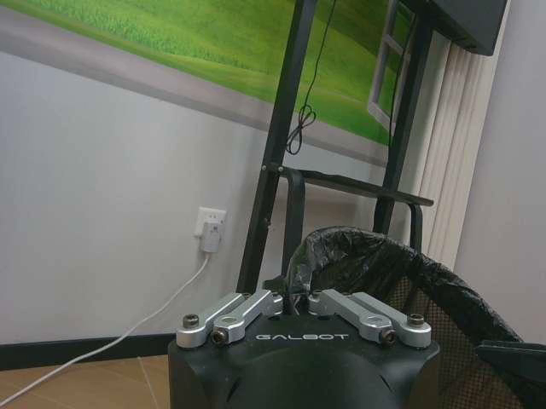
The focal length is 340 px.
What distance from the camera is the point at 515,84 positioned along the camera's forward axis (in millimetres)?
1342

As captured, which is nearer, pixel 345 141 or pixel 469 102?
pixel 345 141

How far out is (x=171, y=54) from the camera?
841 mm

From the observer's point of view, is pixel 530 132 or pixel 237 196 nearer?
pixel 237 196

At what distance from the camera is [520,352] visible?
254mm

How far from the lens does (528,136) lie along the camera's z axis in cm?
128.8

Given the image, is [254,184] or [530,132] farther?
[530,132]

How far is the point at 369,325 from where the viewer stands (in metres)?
0.146

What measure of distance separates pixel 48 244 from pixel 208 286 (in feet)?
1.408

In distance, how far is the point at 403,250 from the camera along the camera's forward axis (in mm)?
294

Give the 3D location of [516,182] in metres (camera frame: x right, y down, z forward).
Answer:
(0.947, -0.109, 1.303)

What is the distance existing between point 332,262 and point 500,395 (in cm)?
16.5

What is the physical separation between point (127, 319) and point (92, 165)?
41.2 centimetres

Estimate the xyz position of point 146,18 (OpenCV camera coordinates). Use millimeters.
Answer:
(-308, -462, 797)

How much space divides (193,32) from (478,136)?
117.9 centimetres

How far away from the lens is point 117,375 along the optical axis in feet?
2.705

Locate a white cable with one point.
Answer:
(206, 259)

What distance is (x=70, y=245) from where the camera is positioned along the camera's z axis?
2.606ft
